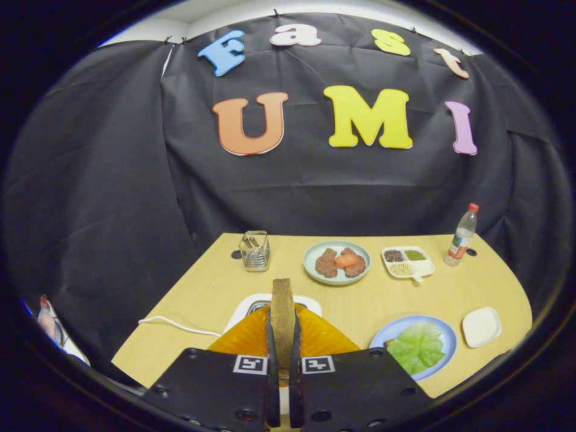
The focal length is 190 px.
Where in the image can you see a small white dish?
(482, 327)

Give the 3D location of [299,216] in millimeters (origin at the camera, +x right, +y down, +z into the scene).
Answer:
(47, 4, 818)

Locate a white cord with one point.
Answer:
(176,324)

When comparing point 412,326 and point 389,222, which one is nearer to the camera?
point 412,326

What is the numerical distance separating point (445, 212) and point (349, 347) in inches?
38.58

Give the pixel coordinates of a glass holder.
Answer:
(255, 251)

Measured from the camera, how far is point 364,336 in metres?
0.298

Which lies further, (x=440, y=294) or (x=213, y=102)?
(x=213, y=102)

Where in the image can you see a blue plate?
(443, 354)

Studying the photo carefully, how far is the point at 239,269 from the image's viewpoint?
56.0cm

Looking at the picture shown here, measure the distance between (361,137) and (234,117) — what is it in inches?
20.74

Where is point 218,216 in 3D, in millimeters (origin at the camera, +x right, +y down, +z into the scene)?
(-322, 4, 860)

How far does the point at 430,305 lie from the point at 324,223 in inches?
22.52

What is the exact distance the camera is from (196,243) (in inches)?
36.44

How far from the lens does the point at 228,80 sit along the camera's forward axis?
0.615m

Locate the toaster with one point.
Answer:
(261, 303)

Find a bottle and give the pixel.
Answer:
(462, 236)

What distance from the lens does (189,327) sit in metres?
0.320

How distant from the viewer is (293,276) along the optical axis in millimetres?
524

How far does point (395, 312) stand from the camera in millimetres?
344

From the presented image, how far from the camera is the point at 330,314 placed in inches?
14.88

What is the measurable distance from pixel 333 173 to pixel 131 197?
2.626 feet
